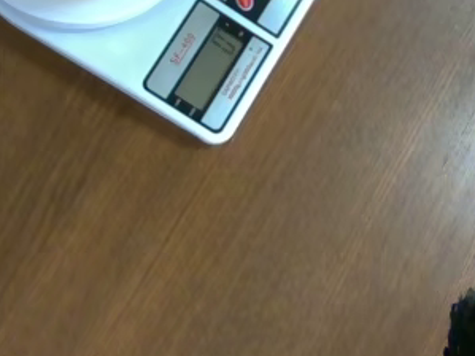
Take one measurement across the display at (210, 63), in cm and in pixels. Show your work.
Physical span ≈ 5.0 cm
Opposite edges: (187, 102), (229, 35)
Span in the image = √((229 − 187)² + (102 − 35)²) = 79 px
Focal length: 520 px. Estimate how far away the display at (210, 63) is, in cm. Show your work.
Depth = focal length × physical span / span in the image = 520 × 5.0 / 79 = 32.9 cm
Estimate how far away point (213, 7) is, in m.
0.324
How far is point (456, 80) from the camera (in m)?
0.349
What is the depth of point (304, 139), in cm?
33.3
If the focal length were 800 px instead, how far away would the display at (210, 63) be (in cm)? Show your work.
Depth = focal length × physical span / span in the image = 800 × 5.0 / 79 = 50.6 cm
